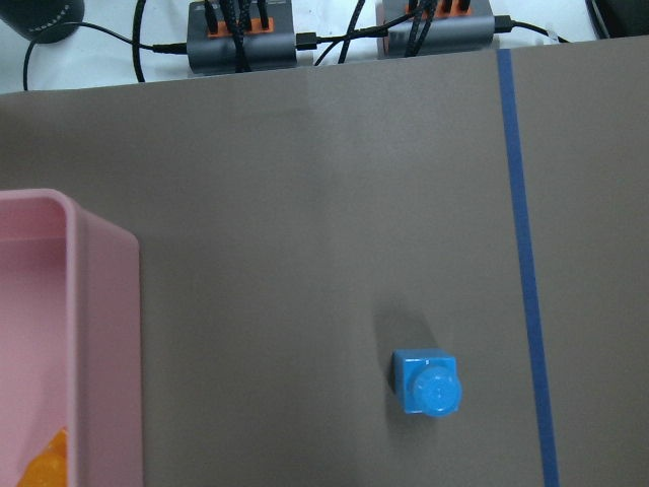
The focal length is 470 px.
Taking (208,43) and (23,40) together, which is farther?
(23,40)

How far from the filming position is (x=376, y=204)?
322 millimetres

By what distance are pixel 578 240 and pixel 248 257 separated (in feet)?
0.74

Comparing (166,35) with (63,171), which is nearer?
(63,171)

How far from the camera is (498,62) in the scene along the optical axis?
13.05 inches

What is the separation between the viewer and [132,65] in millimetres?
438

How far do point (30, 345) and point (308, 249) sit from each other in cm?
19.5

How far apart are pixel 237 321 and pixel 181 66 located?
26.1cm

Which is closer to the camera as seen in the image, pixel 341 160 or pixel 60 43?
pixel 341 160

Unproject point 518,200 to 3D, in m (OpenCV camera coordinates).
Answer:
(0.133, -0.029, 0.323)

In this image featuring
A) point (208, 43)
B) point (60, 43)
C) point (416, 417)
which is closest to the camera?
point (416, 417)

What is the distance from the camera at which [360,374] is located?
311 millimetres

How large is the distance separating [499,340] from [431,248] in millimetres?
76

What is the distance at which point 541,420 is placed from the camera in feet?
1.02

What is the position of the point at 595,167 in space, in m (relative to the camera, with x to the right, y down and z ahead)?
(0.187, -0.051, 0.325)

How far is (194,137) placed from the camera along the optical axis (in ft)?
1.07

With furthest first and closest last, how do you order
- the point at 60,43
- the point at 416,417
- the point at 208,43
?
the point at 60,43 → the point at 208,43 → the point at 416,417

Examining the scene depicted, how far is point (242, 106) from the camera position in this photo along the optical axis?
1.074 ft

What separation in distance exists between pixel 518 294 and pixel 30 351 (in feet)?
1.08

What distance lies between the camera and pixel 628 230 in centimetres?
32.2

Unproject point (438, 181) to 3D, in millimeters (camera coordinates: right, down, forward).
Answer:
(78, -42, 324)

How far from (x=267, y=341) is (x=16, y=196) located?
0.546 feet

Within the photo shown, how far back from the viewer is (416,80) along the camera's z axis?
1.082 ft
